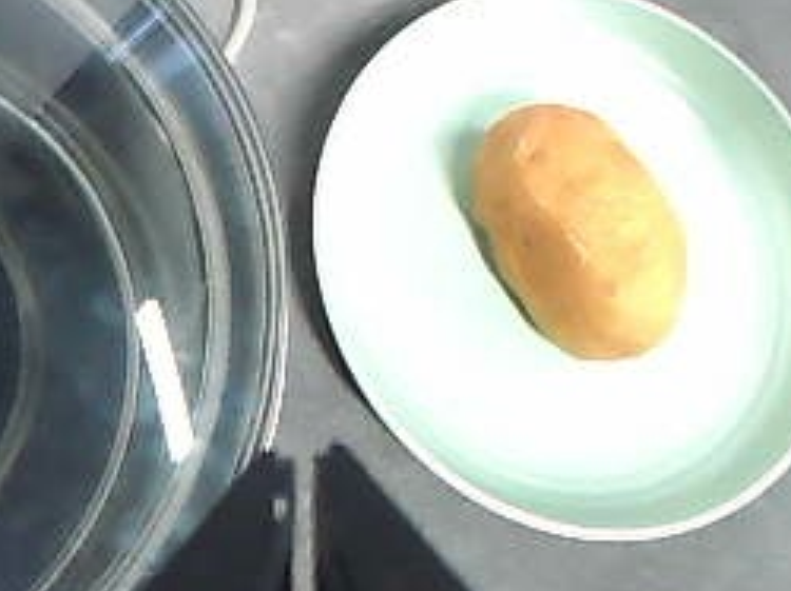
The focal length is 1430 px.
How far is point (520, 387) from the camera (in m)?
0.52
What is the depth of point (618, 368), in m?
0.53
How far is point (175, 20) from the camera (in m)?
0.38
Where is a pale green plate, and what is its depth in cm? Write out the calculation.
Location: (643, 447)
Edges: (377, 56), (786, 465)
Apparent size = √((786 − 377)² + (465 − 56)²) = 578 px
Physical size ≈ 20.8 cm
Depth = focal length × physical size ÷ apparent size = 1430 × 20.8 ÷ 578 = 51.5 cm
